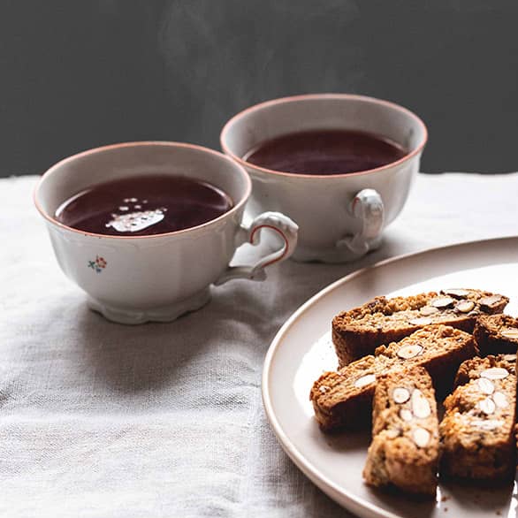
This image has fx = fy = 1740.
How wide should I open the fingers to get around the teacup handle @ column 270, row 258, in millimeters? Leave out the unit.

26

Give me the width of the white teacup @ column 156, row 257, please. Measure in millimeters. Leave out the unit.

114

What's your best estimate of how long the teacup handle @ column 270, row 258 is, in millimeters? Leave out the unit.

44

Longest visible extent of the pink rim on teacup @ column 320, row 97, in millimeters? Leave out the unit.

104

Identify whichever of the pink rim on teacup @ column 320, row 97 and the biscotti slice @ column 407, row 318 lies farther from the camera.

pink rim on teacup

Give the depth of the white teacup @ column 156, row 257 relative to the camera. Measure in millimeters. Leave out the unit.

786

